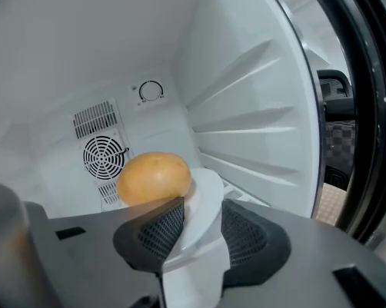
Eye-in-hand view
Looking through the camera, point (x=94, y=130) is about 0.18 m away.
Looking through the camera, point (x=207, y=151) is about 0.20 m away.
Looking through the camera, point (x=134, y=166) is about 0.12 m away.
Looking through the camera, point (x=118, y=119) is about 0.19 m away.
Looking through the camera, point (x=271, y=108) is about 0.07 m away.
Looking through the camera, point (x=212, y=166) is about 0.20 m away.
